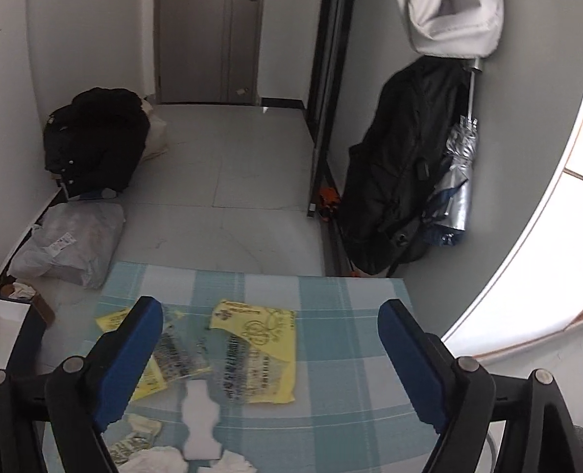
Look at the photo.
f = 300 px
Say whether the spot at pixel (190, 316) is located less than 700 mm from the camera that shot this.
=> yes
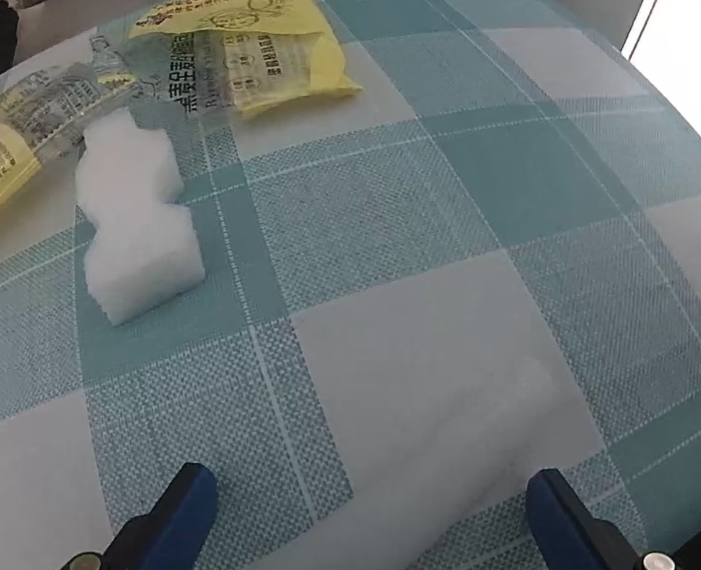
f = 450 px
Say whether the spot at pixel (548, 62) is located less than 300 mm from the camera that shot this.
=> yes
